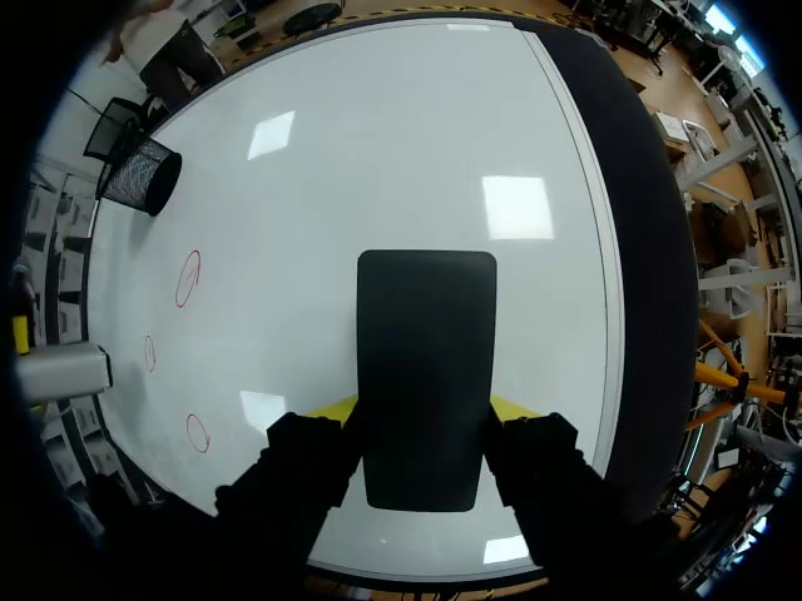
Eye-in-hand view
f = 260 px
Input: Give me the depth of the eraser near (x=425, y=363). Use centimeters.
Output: 8.8cm.
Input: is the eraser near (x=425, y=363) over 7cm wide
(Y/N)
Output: N.
